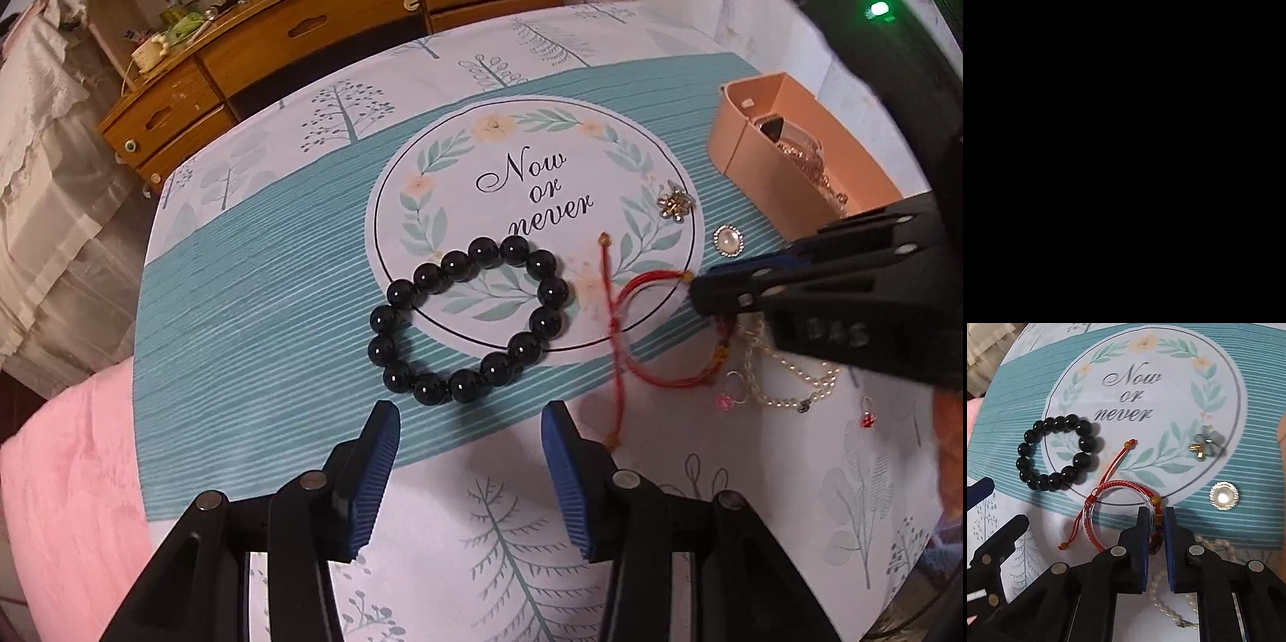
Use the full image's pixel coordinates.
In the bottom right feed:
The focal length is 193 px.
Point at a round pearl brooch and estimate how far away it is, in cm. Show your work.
Location: (1223, 497)
Opposite edges: (1222, 510), (1225, 481)
Span in the image = sqrt((1225 - 1222)^2 + (510 - 481)^2) = 29 px
Actual span ≈ 2.0 cm
Depth = focal length * actual span / span in the image = 193 * 2.0 / 29 = 13.3 cm
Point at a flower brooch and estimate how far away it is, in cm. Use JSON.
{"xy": [1205, 445], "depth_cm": 13.8}
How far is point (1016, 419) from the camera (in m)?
0.20
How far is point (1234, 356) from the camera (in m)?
0.15
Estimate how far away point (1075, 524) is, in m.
0.15
